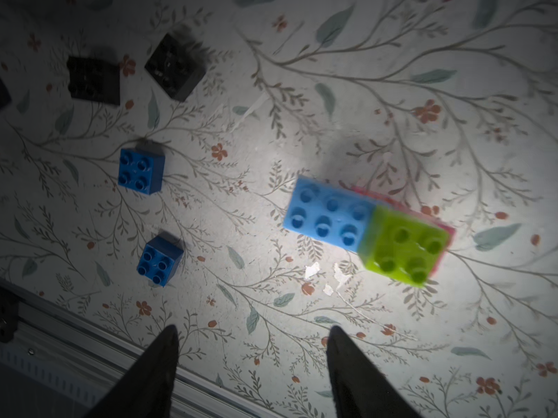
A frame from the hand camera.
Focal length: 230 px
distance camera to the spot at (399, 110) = 0.184 metres
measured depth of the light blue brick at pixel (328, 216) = 0.147 metres
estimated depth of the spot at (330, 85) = 0.182 metres
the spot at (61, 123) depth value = 0.203 metres
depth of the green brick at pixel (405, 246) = 0.129 metres
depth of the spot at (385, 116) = 0.186 metres
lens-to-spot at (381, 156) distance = 0.193 metres
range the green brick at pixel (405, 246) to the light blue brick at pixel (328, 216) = 0.042 metres
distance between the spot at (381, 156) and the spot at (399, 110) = 0.033 metres
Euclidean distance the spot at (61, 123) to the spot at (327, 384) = 0.361 metres
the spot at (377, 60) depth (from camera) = 0.177 metres
